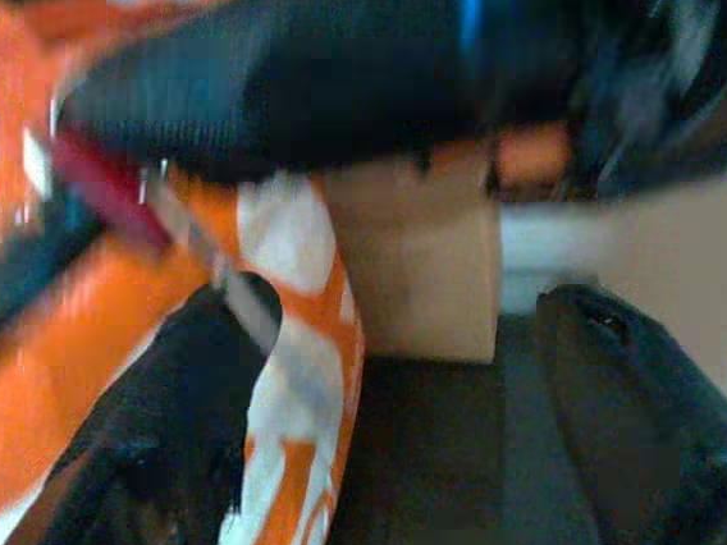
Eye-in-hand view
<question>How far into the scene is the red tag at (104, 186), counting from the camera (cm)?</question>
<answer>In this image, the depth of the red tag at (104, 186) is roughly 6.5 cm.</answer>
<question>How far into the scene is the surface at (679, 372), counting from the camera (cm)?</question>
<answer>In this image, the depth of the surface at (679, 372) is roughly 6.9 cm.</answer>
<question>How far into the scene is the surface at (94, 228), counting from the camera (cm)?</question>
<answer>In this image, the depth of the surface at (94, 228) is roughly 6.5 cm.</answer>
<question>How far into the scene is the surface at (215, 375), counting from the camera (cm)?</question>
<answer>In this image, the depth of the surface at (215, 375) is roughly 7.7 cm.</answer>
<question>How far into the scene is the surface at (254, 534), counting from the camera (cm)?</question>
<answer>In this image, the depth of the surface at (254, 534) is roughly 27.9 cm.</answer>
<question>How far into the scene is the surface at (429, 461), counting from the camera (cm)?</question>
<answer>In this image, the depth of the surface at (429, 461) is roughly 42.6 cm.</answer>
